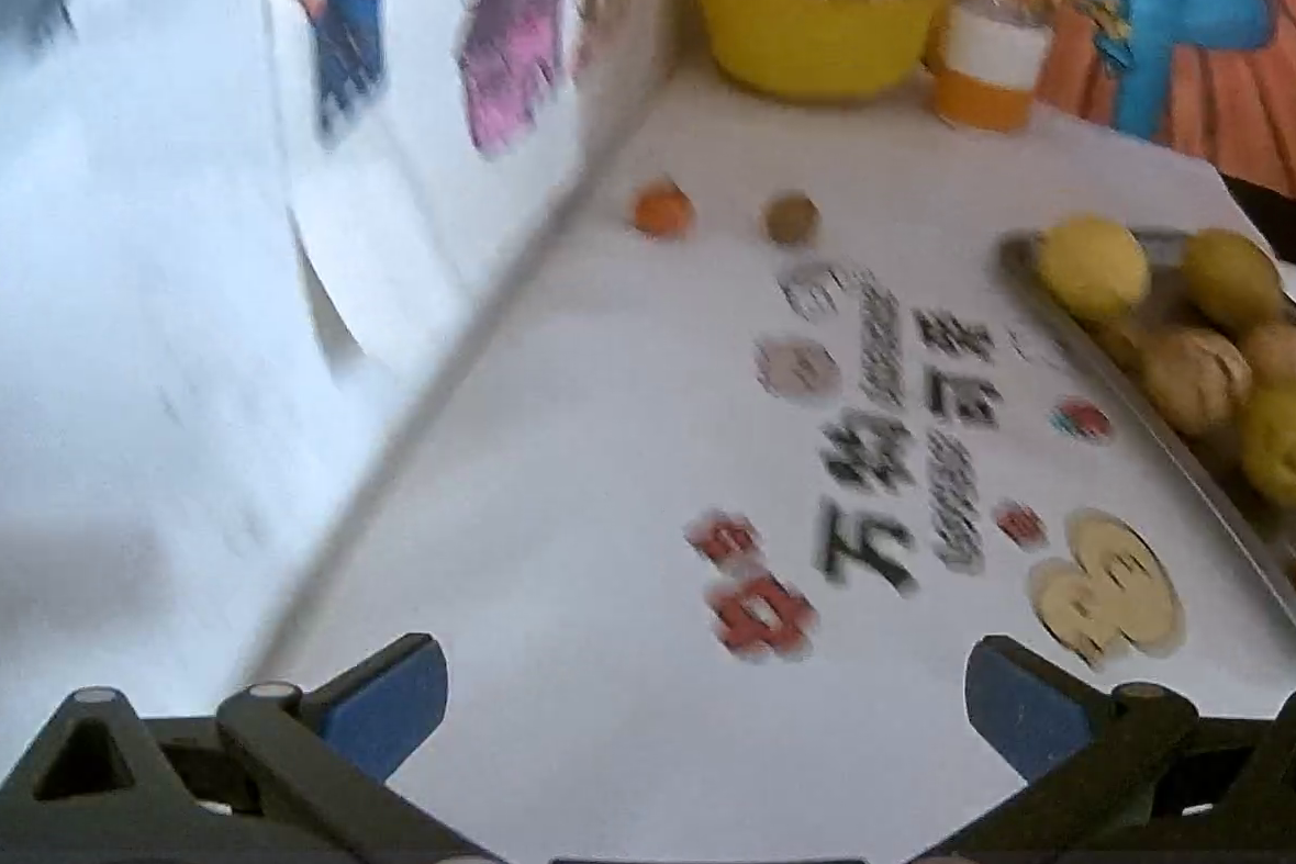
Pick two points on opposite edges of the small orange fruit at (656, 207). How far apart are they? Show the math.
Physical size ≈ 3.3 cm
Endpoints: (638, 189), (685, 235)
Size in the image = √((685 − 638)² + (235 − 189)²) = 66 px
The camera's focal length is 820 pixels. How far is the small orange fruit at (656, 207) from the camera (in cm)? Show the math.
Distance = focal length × physical size ÷ size in the image = 820 × 3.3 ÷ 66 = 41.0 cm
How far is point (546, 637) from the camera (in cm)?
22.8
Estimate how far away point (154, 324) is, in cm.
14.7
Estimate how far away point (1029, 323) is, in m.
0.376
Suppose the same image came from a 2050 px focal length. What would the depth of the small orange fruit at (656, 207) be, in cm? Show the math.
Distance = focal length × physical size ÷ size in the image = 2050 × 3.3 ÷ 66 = 102.5 cm
